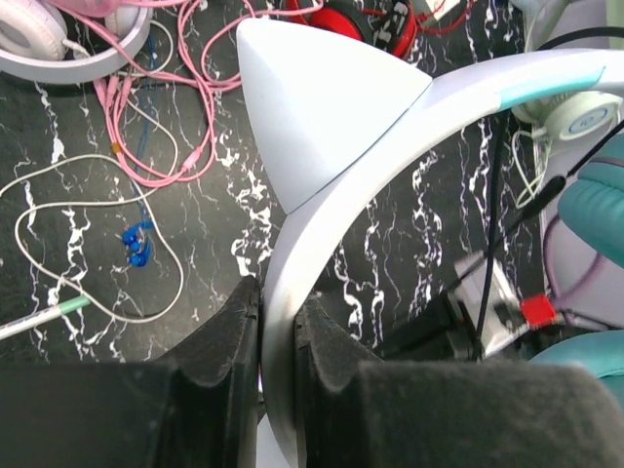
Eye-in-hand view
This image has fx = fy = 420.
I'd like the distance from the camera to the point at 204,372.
about 6.9 centimeters
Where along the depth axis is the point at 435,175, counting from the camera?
about 65.6 centimeters
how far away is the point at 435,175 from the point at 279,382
about 59.2 centimeters
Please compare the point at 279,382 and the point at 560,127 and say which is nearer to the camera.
the point at 279,382
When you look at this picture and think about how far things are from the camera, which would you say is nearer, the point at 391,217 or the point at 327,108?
the point at 327,108
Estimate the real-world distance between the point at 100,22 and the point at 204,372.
about 46.9 centimeters
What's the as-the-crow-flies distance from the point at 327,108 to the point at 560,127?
about 66.4 centimeters
